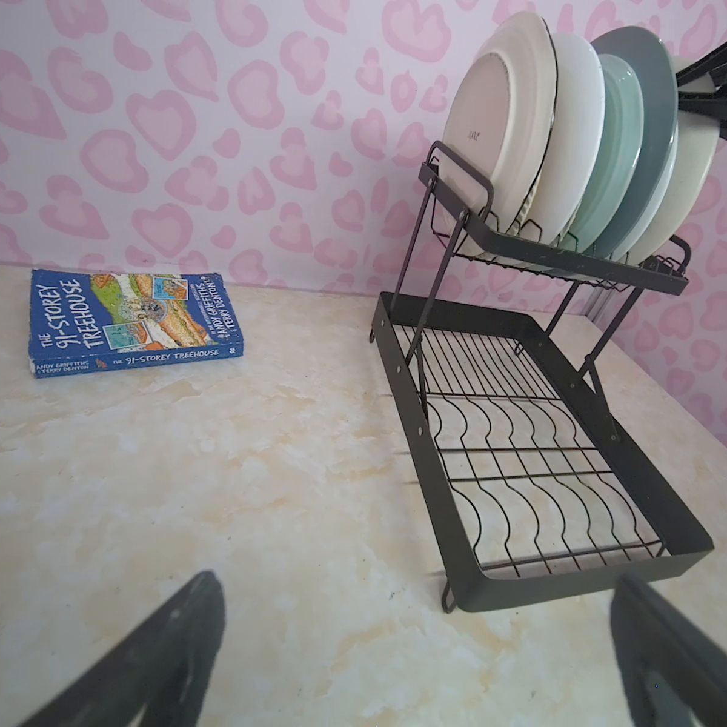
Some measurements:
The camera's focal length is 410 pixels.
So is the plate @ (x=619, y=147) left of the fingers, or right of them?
Right

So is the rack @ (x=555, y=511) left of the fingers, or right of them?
Right

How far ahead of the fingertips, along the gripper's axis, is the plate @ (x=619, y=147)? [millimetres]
About 326 mm

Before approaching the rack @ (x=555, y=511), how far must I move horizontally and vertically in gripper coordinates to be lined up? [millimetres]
Right 171 mm, down 268 mm

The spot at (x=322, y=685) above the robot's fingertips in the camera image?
No

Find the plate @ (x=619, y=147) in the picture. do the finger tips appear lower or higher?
Lower

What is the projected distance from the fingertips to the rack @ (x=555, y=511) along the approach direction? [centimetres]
About 29 cm

